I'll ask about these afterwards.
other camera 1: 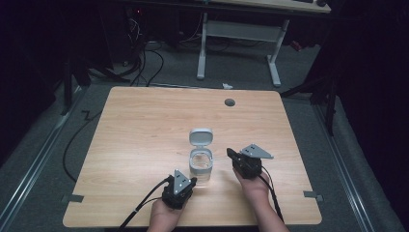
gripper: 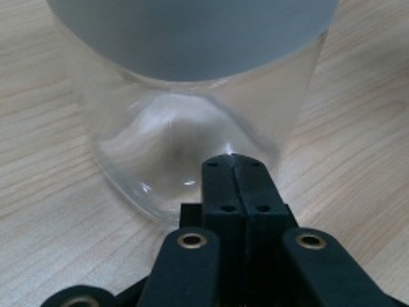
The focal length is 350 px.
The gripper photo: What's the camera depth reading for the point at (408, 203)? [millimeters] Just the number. 146
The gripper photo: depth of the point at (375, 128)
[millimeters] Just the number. 174
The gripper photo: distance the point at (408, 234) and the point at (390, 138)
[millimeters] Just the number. 53
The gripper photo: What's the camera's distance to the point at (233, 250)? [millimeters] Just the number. 79
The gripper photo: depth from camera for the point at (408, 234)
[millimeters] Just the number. 136
